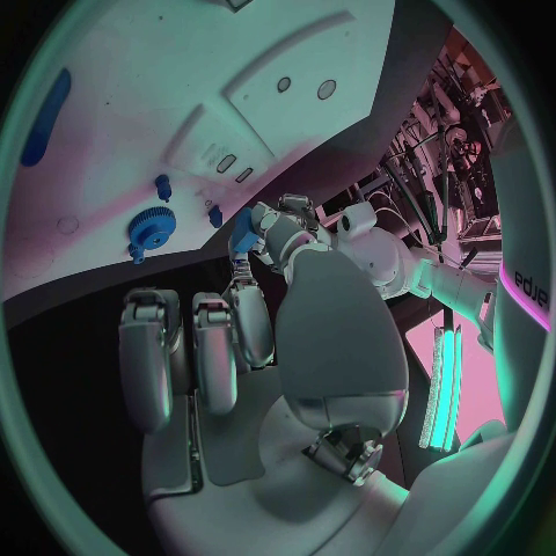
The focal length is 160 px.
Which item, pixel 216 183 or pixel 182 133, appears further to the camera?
pixel 216 183

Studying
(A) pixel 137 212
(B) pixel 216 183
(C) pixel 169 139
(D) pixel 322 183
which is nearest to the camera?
(C) pixel 169 139

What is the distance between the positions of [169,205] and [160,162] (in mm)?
61

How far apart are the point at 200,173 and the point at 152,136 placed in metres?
0.061

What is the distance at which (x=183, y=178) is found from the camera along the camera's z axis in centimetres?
13.4

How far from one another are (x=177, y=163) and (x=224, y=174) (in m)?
0.058

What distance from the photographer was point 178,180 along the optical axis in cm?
13.2

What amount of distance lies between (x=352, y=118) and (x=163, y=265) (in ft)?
1.380

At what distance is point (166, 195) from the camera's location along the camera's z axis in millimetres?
117

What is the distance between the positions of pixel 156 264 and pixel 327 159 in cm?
38.8

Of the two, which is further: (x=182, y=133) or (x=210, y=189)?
(x=210, y=189)

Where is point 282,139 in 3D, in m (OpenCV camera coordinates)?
(0.010, -0.126, 0.152)

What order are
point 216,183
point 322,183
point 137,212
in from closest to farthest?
1. point 137,212
2. point 216,183
3. point 322,183

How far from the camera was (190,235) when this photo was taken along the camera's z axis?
25.2 cm

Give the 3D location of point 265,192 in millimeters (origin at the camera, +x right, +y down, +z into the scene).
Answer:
(-15, -127, 274)

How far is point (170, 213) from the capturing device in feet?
0.518

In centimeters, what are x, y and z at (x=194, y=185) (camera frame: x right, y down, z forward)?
(-9.1, -8.4, 15.4)

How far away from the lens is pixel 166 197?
0.118 meters

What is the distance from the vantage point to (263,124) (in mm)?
119

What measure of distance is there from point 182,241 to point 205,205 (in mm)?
90

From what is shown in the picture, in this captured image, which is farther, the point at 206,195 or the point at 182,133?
the point at 206,195

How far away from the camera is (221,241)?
38.6 centimetres

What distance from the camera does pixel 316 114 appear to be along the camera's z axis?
13.3 cm
